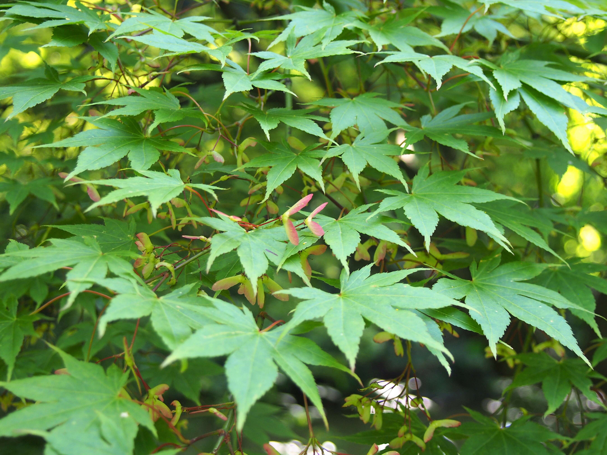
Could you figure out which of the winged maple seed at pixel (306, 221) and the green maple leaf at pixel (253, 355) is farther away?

The winged maple seed

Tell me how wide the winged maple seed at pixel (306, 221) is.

17 mm

